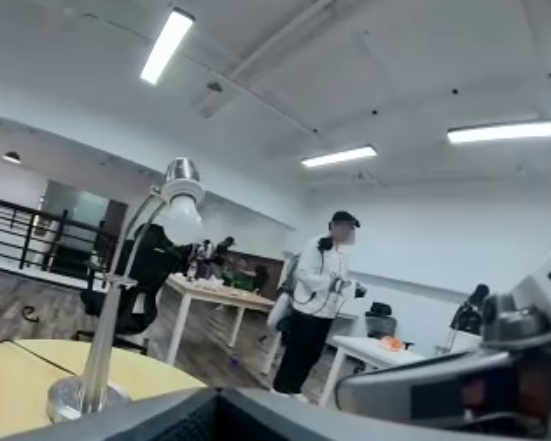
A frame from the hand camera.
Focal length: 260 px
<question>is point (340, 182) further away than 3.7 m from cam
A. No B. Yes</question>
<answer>B</answer>
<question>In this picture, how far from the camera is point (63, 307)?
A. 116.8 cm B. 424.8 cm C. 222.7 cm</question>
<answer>C</answer>
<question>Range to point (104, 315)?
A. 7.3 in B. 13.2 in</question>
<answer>B</answer>
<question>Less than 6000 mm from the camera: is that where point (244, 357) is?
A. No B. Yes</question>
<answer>B</answer>
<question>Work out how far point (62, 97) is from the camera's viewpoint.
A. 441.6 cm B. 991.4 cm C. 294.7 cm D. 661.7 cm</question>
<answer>C</answer>
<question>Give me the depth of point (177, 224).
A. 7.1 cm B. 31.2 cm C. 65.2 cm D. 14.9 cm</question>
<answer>B</answer>
